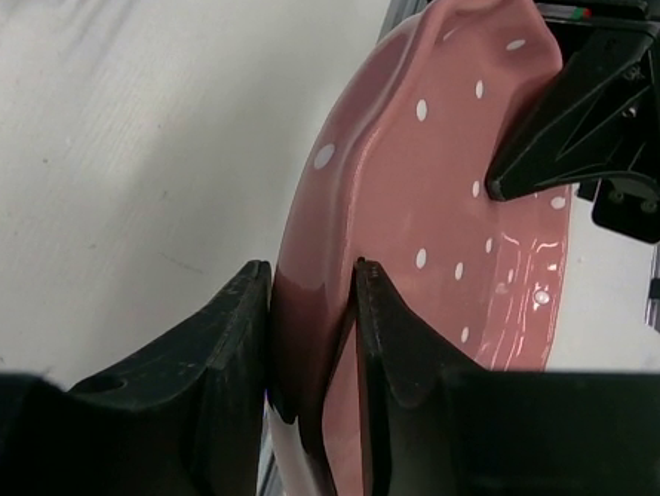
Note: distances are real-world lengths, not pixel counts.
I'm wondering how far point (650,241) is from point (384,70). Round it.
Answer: roughly 24 cm
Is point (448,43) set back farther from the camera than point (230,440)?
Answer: yes
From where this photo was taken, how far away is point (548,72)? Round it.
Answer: The depth is 22 cm.
